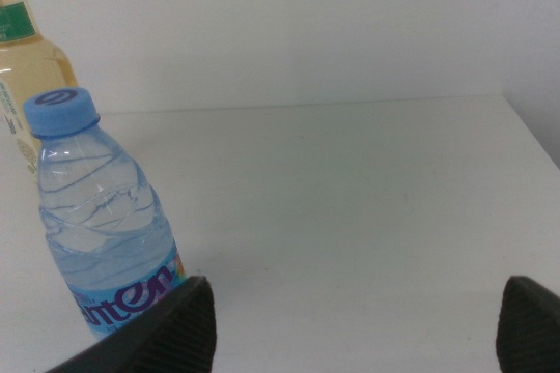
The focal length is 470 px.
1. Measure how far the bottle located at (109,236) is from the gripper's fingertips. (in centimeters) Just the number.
18.2
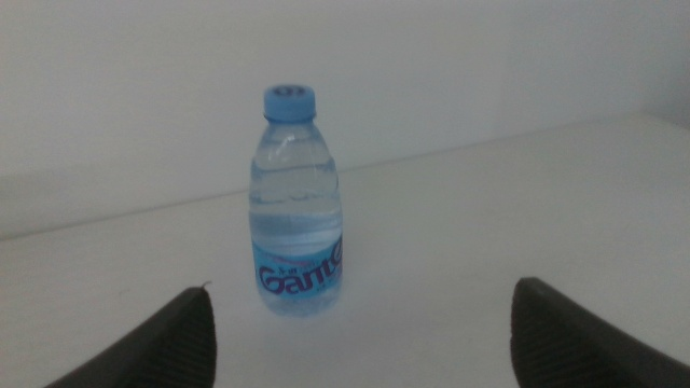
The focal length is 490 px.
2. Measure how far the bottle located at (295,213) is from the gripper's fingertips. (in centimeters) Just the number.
19.2
